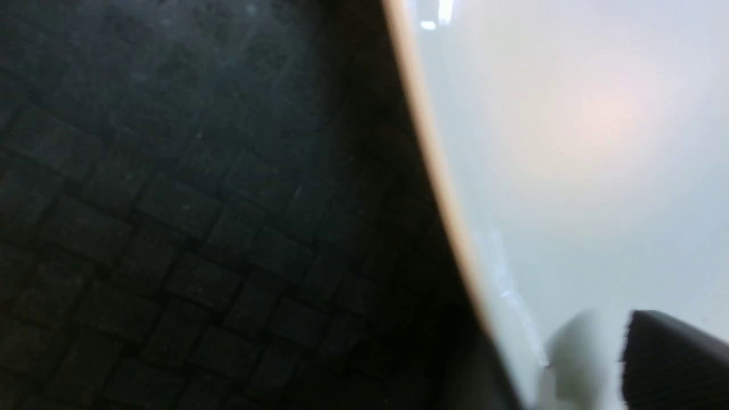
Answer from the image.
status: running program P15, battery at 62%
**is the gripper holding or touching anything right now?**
i can't see it clearly holding anything, and it's too blurry to tell if the dark shape in the corner is touching the white surface.

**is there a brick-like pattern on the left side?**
yes, there's a brick-like pattern there.

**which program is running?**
it's running program P15.

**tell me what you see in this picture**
a glossy white surface with a tan edge fills the right side, with dark brick-patterned ground on the left and a blurry dark shape in the bottom right corner.

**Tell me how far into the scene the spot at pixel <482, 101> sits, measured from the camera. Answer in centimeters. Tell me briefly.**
Depth: 10.4 cm.

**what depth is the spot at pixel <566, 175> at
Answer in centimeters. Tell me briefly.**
Estimated at 11.4 cm.

